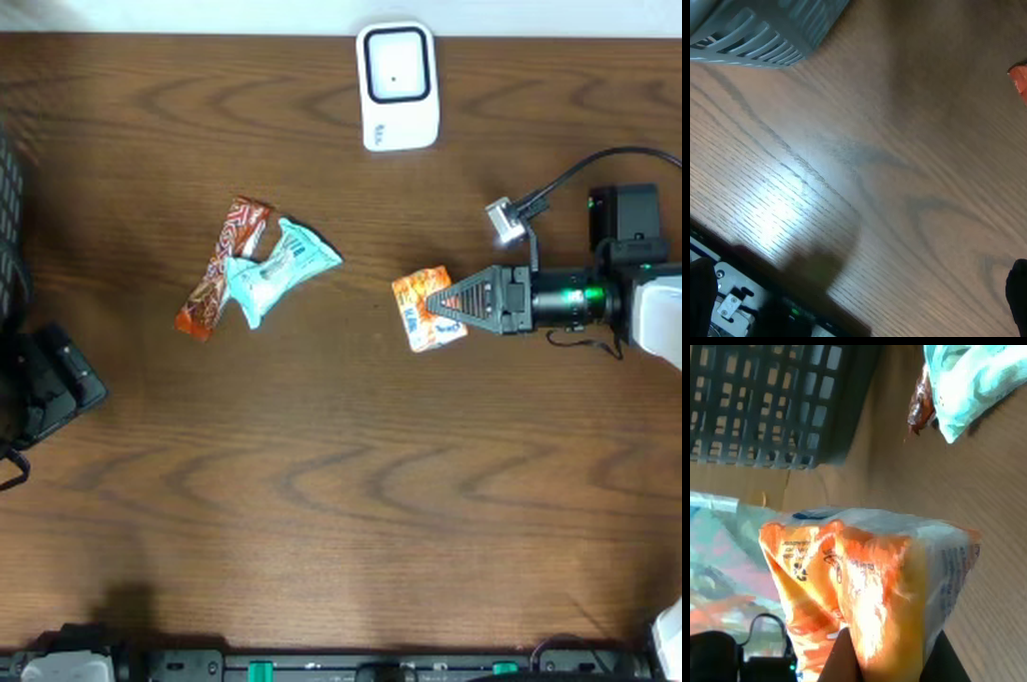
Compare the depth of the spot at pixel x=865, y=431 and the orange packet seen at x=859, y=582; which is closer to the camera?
the orange packet seen at x=859, y=582
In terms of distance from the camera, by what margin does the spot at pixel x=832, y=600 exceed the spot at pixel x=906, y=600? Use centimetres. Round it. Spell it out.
three centimetres
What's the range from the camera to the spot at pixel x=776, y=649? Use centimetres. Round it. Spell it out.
fifty-eight centimetres
